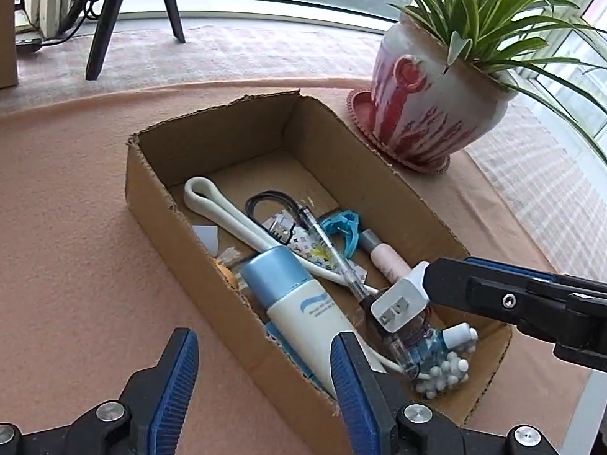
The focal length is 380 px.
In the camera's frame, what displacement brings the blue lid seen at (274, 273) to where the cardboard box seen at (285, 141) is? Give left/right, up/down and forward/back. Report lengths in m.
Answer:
right: 0.013 m, up: 0.110 m, forward: 0.119 m
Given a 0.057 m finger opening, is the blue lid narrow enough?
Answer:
yes
